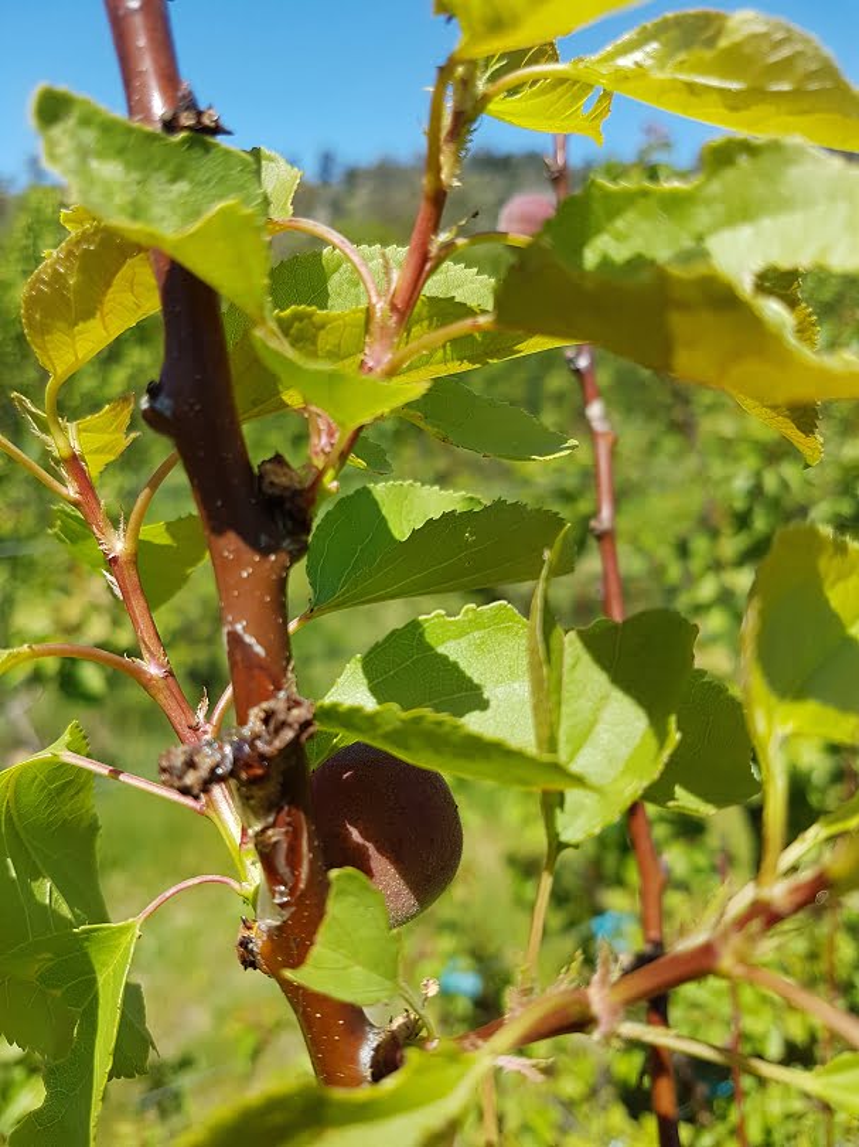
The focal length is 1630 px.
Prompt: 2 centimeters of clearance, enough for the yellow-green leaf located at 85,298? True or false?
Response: false

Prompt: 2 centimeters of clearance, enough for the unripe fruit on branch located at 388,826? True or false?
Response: false

